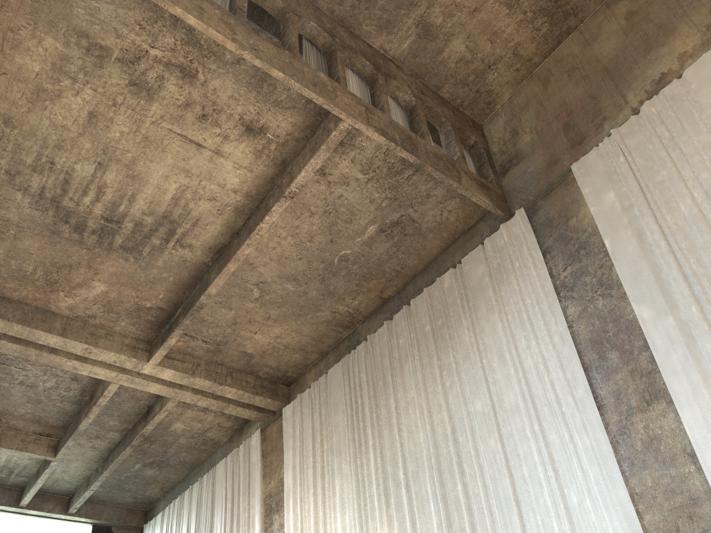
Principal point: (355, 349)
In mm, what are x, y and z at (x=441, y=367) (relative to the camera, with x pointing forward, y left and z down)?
(10778, -1527, 327)

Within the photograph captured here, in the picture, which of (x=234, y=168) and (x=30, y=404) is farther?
(x=30, y=404)

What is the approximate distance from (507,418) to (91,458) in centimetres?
1328

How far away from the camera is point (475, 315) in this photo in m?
10.4

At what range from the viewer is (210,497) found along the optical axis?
664 inches

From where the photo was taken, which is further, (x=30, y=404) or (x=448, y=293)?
(x=30, y=404)

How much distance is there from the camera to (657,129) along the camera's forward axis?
28.2 ft

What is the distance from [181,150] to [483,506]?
7.22 m

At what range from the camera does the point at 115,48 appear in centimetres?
830

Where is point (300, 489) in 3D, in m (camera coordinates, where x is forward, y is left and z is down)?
(13.20, 1.18, 3.04)

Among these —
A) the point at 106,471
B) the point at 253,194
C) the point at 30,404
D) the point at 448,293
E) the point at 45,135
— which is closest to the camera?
the point at 45,135

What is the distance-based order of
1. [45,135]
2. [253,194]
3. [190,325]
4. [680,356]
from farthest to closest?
1. [190,325]
2. [253,194]
3. [45,135]
4. [680,356]

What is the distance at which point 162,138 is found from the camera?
31.1 ft

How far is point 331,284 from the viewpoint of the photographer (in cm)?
1251

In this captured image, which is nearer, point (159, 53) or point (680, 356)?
point (680, 356)

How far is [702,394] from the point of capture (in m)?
6.95

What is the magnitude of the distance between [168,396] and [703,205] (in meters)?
11.5

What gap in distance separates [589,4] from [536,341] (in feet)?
20.1

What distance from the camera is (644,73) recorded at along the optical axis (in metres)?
9.31

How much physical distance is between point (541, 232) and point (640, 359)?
9.95 ft

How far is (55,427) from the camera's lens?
16.2m

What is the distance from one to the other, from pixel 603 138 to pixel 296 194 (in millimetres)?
5042

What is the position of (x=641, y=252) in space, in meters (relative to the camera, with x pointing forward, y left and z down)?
(8.17, -3.82, -1.29)
